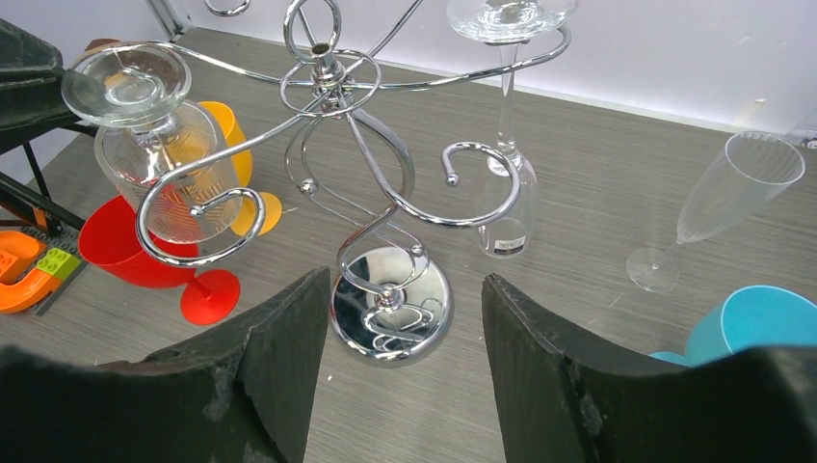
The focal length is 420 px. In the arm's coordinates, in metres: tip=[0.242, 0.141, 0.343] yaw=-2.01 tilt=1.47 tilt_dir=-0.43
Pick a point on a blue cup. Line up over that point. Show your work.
Blue cup: pixel (764, 315)
Where the gripper would land: (437, 428)
Error right in the picture: about 0.265 m
Error up in the picture: about 0.058 m
Picture right, in the arm's axes = (cos(yaw), sin(yaw)) = (cos(-2.01), sin(-2.01)) = (-0.425, -0.905)
Picture up, in the arm's axes = (-sin(yaw), cos(yaw)) = (0.905, -0.425)
Move = error right * picture right + error up * picture up = 0.265 * (-0.425, -0.905) + 0.058 * (0.905, -0.425) = (-0.060, -0.264) m
Target = tip + move = (0.242, 0.141) + (-0.060, -0.264) = (0.182, -0.123) m
Length of the move = sqrt((-0.060)^2 + (-0.264)^2) = 0.271 m
Lined up to begin with (within 0.02 m)? 0.271 >= 0.02, so no
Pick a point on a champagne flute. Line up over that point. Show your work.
Champagne flute: pixel (758, 166)
Where the gripper would land: (437, 428)
Error right in the picture: about 0.278 m
Error up in the picture: about 0.167 m
Picture right, in the arm's axes = (cos(yaw), sin(yaw)) = (cos(-2.01), sin(-2.01)) = (-0.425, -0.905)
Picture up, in the arm's axes = (-sin(yaw), cos(yaw)) = (0.905, -0.425)
Move = error right * picture right + error up * picture up = 0.278 * (-0.425, -0.905) + 0.167 * (0.905, -0.425) = (0.033, -0.323) m
Target = tip + move = (0.242, 0.141) + (0.033, -0.323) = (0.275, -0.182) m
Length of the move = sqrt(0.033^2 + (-0.323)^2) = 0.325 m
Lined up to begin with (within 0.02 m)? 0.325 >= 0.02, so no
